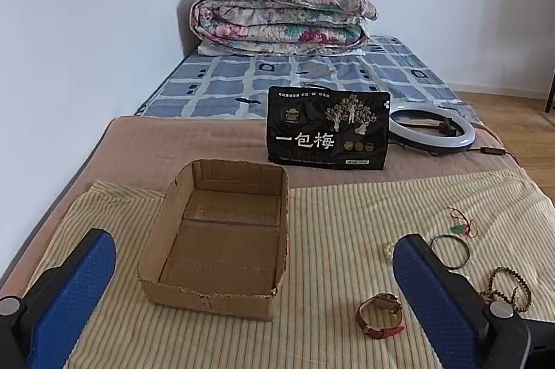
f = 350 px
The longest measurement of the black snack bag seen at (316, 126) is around 232 mm.
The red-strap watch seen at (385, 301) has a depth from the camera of 380 mm.
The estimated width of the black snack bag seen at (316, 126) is 148 mm.
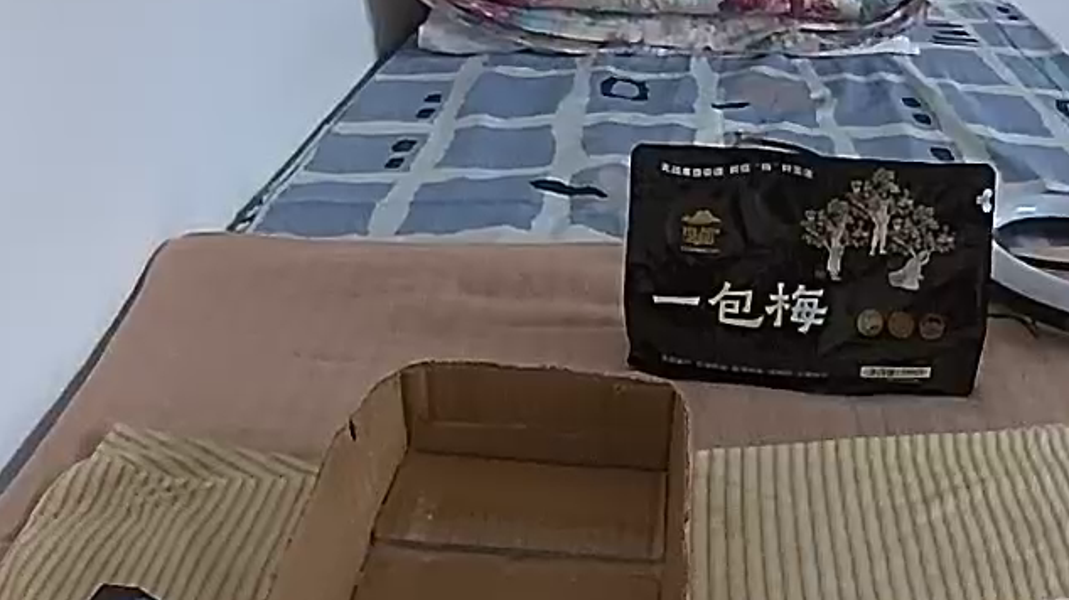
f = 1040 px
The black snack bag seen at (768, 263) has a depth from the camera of 651 mm.
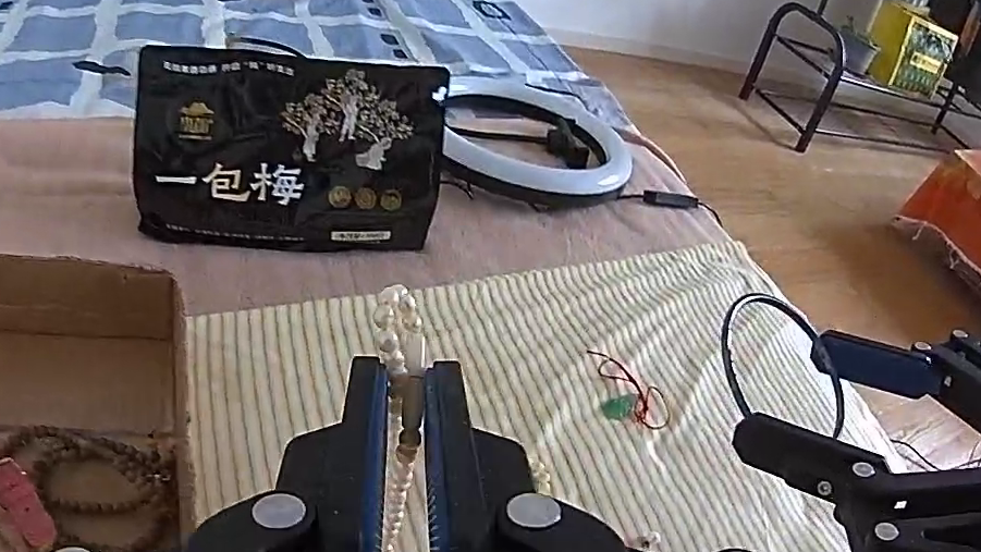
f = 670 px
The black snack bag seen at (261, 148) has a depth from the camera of 493 mm.
